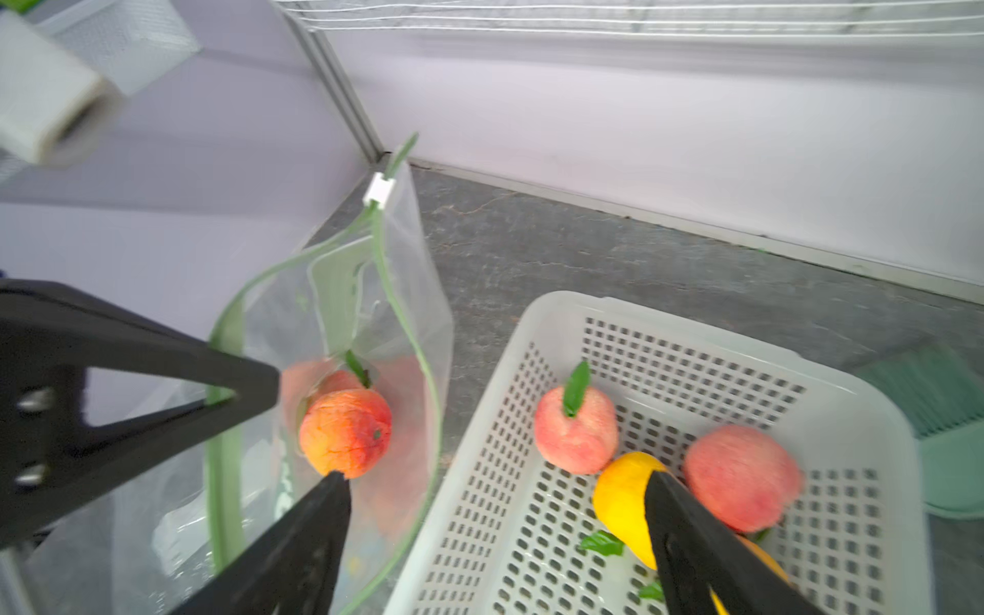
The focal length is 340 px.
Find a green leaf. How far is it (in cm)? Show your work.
Pixel: (575, 387)
Opposite edges: (566, 415), (585, 361)
Size in the image = √((585 − 566)² + (415 − 361)²) = 57 px
Actual size ≈ 4.8 cm
Distance from the camera = focal length × actual size ÷ size in the image = 340 × 4.8 ÷ 57 = 28.6 cm
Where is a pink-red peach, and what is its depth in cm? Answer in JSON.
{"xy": [743, 475], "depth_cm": 24.7}
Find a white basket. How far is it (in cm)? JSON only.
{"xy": [684, 376], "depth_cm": 29.9}
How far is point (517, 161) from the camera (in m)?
0.54
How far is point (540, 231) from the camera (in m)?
0.50
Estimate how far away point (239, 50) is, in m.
0.49
